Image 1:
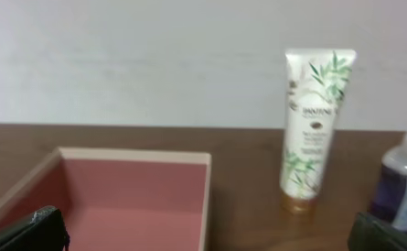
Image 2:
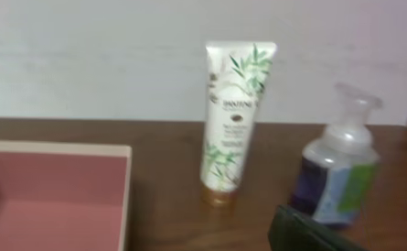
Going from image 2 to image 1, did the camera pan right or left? left
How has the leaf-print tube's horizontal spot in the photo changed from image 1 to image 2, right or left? left
